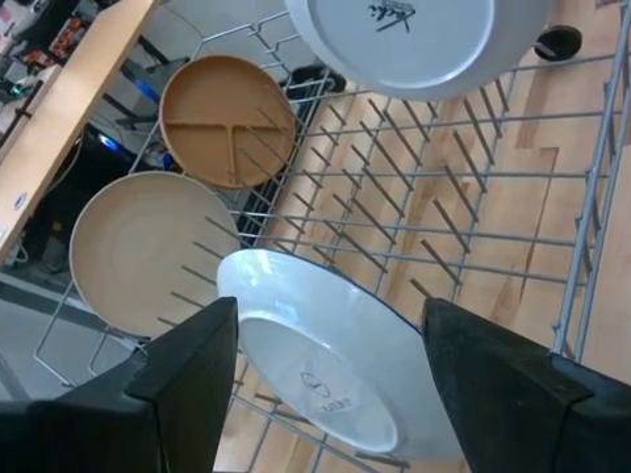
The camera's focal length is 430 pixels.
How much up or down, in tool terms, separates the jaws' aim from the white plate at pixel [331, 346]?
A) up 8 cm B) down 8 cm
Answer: B) down 8 cm
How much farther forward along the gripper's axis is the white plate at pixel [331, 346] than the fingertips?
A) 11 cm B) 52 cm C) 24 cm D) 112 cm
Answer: A) 11 cm
